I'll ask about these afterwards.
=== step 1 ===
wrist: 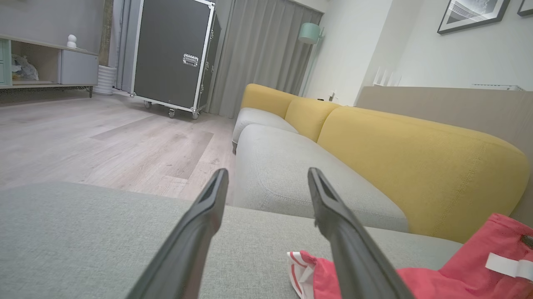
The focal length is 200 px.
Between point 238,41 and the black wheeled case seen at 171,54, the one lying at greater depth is point 238,41.
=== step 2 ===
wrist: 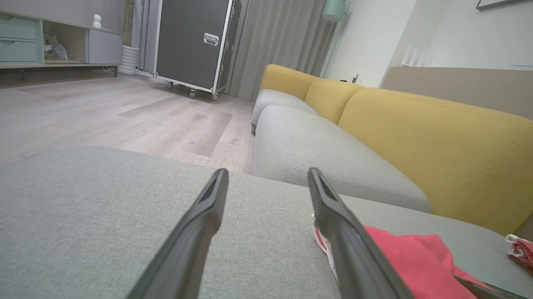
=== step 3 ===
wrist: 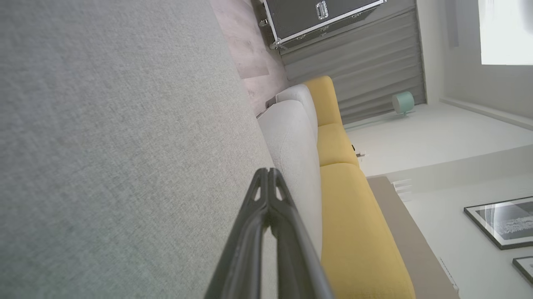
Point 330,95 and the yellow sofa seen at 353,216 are 1984 mm apart.
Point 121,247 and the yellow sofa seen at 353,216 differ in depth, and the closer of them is point 121,247.
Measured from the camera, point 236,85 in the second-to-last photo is 3423 mm away.
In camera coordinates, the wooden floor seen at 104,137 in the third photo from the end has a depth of 1397 mm.
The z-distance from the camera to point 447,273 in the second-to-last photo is 217 mm.
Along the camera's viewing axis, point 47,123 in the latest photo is 91 mm out.
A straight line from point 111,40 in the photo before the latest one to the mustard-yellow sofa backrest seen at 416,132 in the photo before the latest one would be 2819 mm long.
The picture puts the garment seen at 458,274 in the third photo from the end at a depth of 310 mm.
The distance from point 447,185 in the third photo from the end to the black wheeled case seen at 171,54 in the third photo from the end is 2547 mm.
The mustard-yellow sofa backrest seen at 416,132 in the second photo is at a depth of 870 mm.
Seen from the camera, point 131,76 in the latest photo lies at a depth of 140 mm.
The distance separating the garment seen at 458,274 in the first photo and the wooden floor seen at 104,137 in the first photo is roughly 1837 mm.
